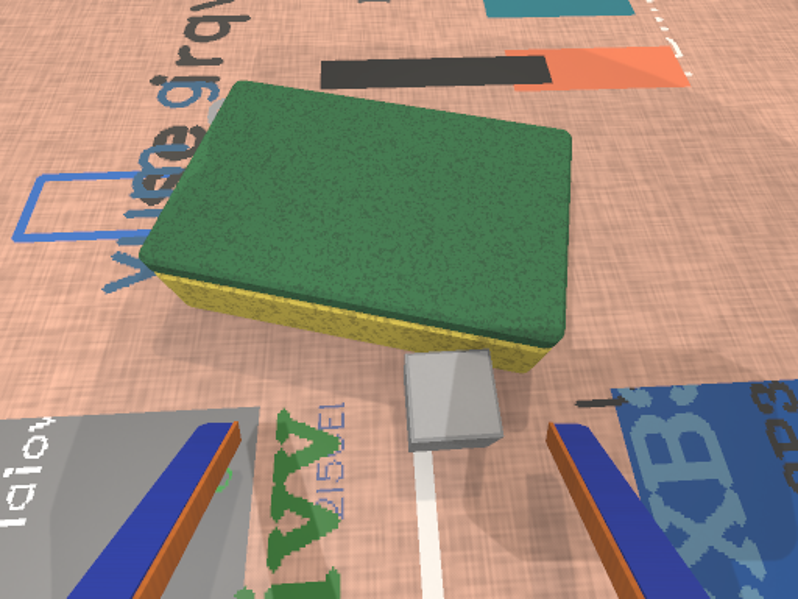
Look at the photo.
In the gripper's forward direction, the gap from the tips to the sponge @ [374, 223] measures 1.0 in.
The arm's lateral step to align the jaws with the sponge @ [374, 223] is 0.2 in to the left.
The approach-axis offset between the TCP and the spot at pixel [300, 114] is 2.0 in.
